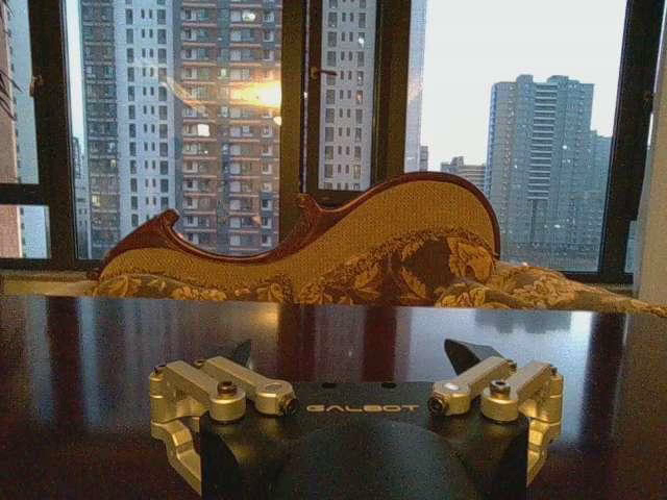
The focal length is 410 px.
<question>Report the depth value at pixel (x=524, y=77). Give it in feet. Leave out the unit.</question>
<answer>6.6</answer>
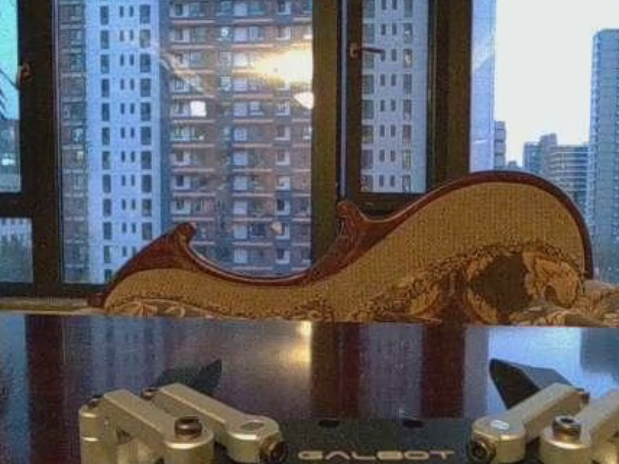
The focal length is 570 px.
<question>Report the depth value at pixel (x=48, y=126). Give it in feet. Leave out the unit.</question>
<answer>7.8</answer>
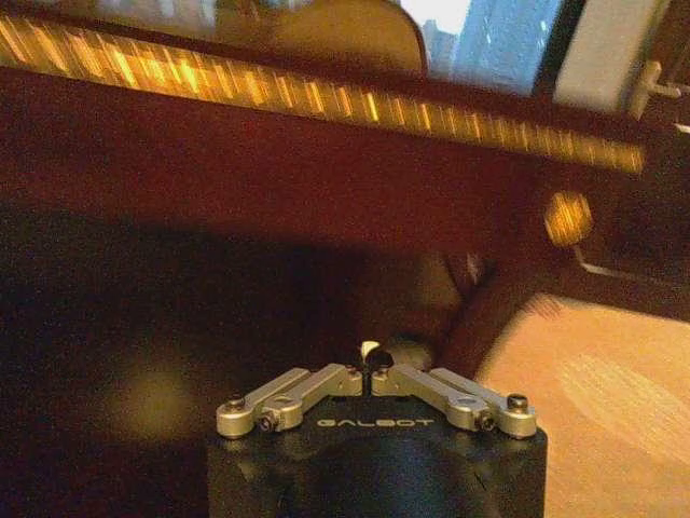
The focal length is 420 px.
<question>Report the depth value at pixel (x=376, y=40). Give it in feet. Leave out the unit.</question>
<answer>5.2</answer>
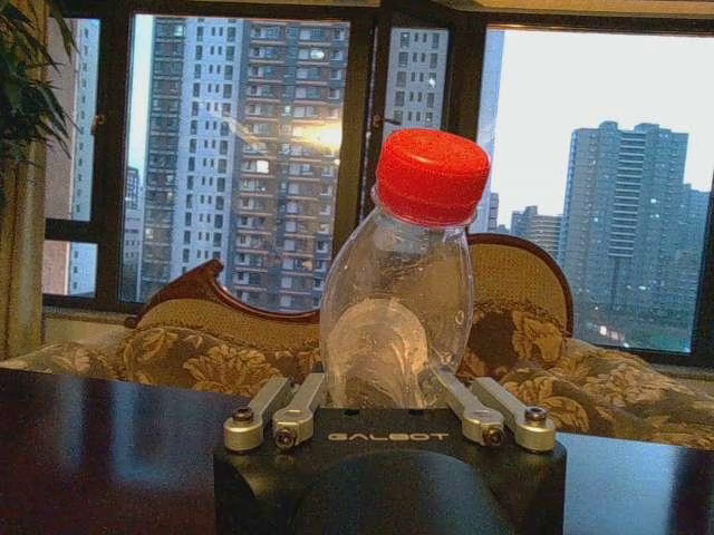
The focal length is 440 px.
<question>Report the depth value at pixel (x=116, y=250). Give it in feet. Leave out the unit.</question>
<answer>7.3</answer>
